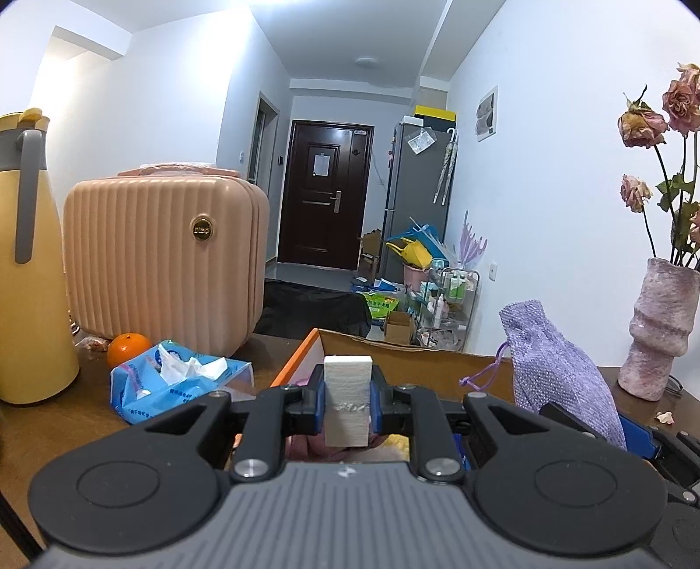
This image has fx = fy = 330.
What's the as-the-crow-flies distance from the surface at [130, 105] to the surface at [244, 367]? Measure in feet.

10.7 feet

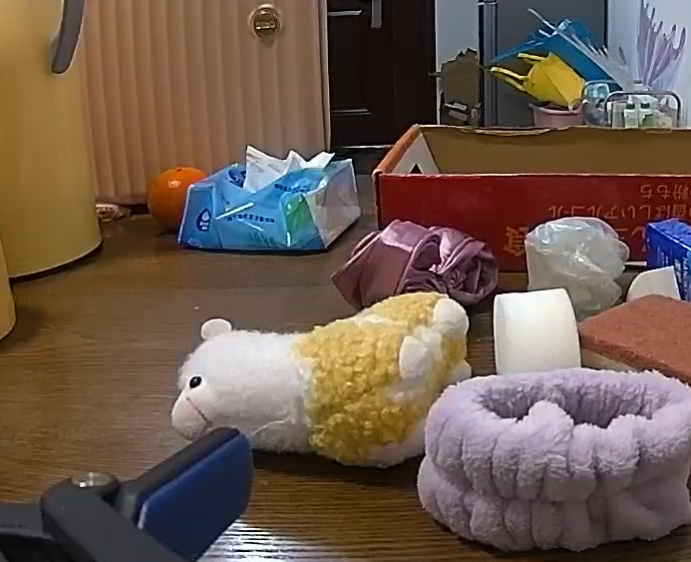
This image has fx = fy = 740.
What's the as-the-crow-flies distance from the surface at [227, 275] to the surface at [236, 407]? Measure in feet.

0.9 feet

